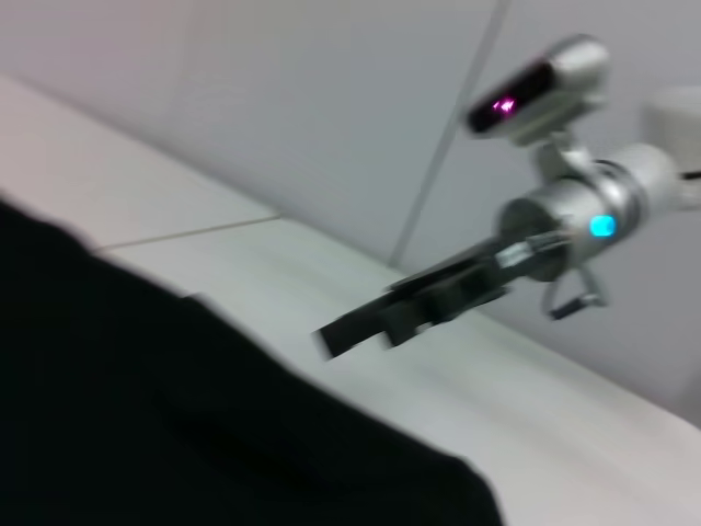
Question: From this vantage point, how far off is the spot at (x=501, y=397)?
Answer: ~60.6 centimeters.

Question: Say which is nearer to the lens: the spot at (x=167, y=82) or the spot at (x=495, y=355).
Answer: The spot at (x=495, y=355).

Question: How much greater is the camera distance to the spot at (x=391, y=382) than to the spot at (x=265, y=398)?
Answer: ~10.8 centimeters.

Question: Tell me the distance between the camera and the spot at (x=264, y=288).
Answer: ~62.2 centimeters.

